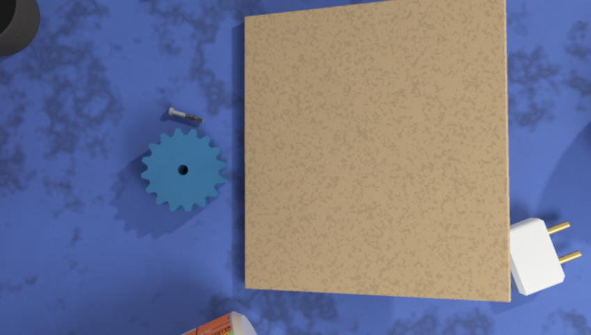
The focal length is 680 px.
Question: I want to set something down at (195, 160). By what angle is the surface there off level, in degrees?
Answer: around 0 deg

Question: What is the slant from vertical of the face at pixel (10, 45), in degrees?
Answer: around 1 deg

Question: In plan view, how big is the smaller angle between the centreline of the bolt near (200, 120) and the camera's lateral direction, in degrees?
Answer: around 17 deg

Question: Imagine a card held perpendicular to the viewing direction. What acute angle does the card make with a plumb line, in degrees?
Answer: around 88 deg

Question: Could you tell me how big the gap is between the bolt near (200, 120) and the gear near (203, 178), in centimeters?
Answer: around 0.6 centimetres

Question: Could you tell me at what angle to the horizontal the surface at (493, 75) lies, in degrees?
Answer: around 21 deg

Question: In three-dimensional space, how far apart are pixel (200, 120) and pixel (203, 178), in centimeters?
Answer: around 4.0 centimetres

